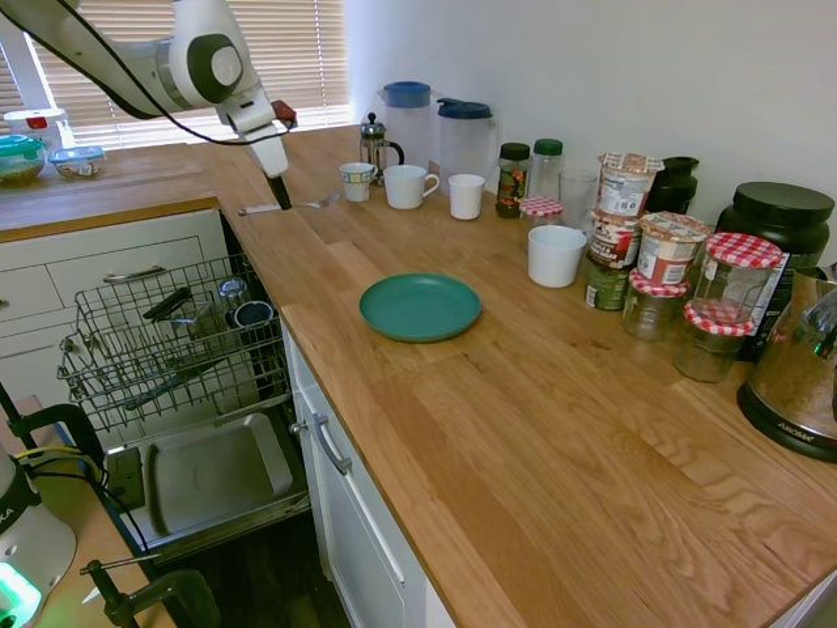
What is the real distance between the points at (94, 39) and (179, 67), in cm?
10.5
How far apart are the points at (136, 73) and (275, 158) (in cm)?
21.0
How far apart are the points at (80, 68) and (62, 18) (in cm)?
13.1
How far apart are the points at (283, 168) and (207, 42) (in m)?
0.20
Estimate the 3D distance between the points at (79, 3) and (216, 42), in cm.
18.8
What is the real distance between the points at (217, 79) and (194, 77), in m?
0.03
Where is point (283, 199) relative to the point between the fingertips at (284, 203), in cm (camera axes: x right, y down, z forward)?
0.2, -0.3, -1.8
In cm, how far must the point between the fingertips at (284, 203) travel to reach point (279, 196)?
2.7
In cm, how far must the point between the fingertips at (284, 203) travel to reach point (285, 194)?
2.7
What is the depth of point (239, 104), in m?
0.78
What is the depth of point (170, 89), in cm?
68.3
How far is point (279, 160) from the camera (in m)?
0.81
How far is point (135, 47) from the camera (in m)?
0.69
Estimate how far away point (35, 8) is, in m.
0.50
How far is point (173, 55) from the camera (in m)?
0.66
